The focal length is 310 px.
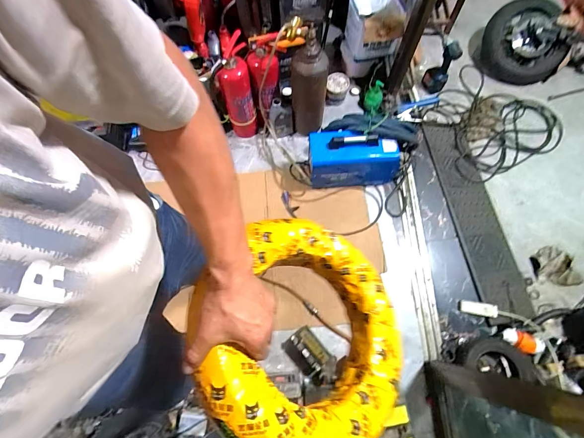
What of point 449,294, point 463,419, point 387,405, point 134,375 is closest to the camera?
point 387,405

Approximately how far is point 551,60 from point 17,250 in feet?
7.527

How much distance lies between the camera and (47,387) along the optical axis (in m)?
0.258

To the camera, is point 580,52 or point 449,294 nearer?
point 449,294

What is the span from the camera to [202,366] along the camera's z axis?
403 millimetres

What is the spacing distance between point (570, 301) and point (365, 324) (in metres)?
1.316

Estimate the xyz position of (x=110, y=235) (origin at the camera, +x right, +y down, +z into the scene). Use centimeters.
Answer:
(-16.1, 1.5, 27.7)

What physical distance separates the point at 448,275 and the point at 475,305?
150 millimetres

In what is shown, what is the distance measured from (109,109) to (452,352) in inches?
53.48

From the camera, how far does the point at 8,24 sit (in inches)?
6.87

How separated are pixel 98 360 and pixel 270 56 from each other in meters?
1.178

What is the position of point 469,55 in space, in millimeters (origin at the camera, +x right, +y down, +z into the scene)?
(989, -914, 1742)

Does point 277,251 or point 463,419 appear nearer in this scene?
point 277,251

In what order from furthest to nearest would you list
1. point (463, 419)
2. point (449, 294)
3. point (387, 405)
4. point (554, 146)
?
point (554, 146)
point (449, 294)
point (463, 419)
point (387, 405)

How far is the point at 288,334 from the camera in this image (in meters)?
1.256

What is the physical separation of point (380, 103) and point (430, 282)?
90.7 cm

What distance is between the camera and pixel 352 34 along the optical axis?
1.449m

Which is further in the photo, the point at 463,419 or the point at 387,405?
the point at 463,419

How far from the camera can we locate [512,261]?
141.0cm

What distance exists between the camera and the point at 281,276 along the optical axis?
1299 millimetres

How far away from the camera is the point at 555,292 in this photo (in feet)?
4.454

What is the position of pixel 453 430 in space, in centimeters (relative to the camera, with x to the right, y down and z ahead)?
(58.4, 76.4, 112.8)

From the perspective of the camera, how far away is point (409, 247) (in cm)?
140.1
